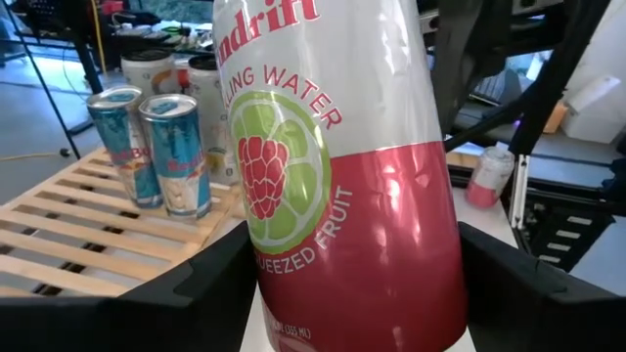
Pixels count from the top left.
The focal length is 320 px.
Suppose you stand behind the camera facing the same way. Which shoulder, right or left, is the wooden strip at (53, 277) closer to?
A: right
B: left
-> B
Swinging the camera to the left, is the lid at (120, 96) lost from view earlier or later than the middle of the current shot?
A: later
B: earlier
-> A
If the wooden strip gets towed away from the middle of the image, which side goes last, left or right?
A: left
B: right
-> B
